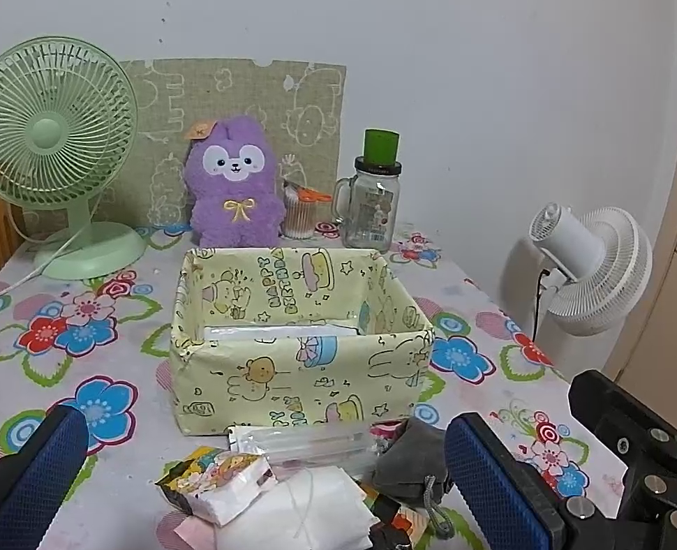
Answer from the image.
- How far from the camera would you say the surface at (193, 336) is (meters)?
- 0.350 meters.
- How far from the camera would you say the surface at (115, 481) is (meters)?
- 0.260 meters.
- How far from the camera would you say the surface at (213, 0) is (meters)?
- 0.551 meters.
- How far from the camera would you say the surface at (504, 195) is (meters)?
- 0.880 meters.
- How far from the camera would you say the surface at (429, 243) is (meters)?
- 0.743 meters.
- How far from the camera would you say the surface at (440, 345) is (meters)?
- 0.477 meters.
